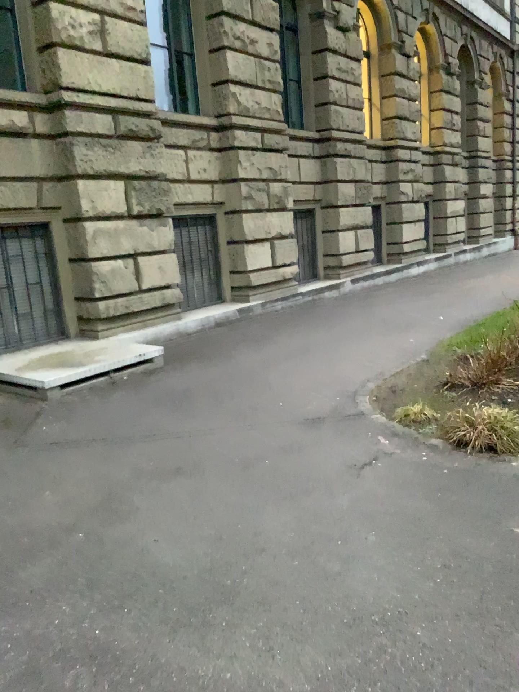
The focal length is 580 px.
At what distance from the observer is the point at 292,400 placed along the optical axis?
4.88 meters

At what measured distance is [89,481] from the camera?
3.65 meters

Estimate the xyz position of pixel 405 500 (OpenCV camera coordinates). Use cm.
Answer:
(80, 88, 314)

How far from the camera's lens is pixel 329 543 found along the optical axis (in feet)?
9.08

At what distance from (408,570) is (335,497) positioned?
76 cm

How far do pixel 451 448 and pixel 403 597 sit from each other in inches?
64.9

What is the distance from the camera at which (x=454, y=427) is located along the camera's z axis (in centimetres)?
399

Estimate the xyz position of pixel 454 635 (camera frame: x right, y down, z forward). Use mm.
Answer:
(721, 1093, 2119)

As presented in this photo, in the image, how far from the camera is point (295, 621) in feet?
7.40

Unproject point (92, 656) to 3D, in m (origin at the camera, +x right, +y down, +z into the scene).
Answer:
(-0.62, 1.18, 2.13)

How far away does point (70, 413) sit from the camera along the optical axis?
480 cm

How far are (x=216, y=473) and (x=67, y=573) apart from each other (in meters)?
1.18

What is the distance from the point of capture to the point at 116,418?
466 centimetres

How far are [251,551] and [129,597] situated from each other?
60cm

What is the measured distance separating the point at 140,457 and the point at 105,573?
4.46 ft

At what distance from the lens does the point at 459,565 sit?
2.53 metres

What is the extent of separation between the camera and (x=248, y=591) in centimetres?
245
